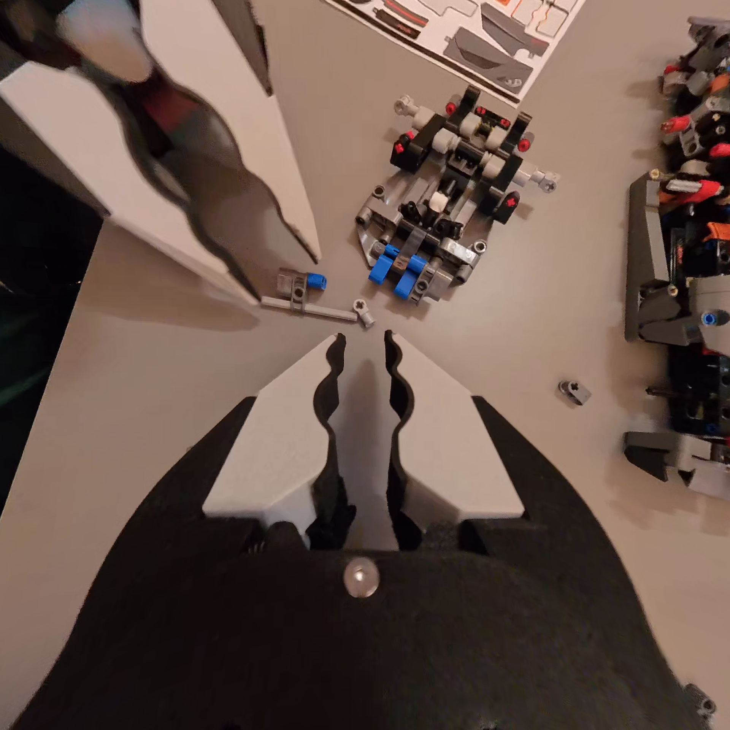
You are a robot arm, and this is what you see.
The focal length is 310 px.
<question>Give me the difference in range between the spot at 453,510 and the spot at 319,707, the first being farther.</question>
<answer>About 2.6 cm</answer>
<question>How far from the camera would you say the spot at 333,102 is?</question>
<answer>About 19.5 cm</answer>
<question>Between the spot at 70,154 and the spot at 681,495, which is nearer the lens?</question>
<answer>The spot at 70,154</answer>
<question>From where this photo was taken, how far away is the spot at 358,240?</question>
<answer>About 18.5 cm</answer>
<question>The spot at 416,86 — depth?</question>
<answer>About 19.8 cm</answer>
